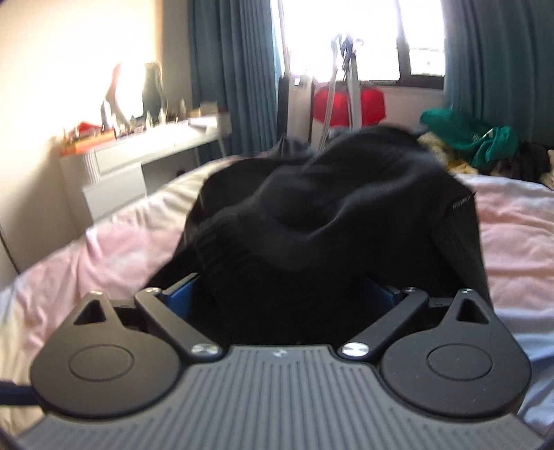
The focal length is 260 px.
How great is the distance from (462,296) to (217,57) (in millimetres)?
2091

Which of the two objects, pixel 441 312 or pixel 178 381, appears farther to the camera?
pixel 441 312

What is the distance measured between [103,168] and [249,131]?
1.05 metres

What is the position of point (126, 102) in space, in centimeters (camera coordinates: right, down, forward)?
(-107.8, -80.8, 142.2)

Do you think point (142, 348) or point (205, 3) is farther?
point (205, 3)

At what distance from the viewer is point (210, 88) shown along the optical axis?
5.737ft

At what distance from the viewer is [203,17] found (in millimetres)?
1507

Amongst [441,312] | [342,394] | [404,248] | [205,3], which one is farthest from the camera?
[205,3]

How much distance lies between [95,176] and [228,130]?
3.536 ft

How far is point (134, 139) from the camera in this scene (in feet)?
3.86

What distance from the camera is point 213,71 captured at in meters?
1.70

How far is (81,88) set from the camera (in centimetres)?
109.4

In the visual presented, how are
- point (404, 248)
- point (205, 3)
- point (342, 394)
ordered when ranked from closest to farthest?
1. point (342, 394)
2. point (404, 248)
3. point (205, 3)

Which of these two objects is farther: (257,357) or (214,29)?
(214,29)

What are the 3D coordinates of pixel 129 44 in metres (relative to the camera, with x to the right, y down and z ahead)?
(-1.116, -1.285, 1.321)

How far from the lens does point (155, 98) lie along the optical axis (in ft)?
5.42

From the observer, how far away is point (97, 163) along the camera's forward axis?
991 millimetres

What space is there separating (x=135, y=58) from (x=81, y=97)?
0.54 metres

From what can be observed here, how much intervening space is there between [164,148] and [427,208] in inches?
60.55

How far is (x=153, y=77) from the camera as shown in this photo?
5.221 ft

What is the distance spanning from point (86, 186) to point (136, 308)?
1252 mm

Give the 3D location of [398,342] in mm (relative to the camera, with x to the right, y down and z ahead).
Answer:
(31, 33, 58)

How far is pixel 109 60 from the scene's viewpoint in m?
1.22
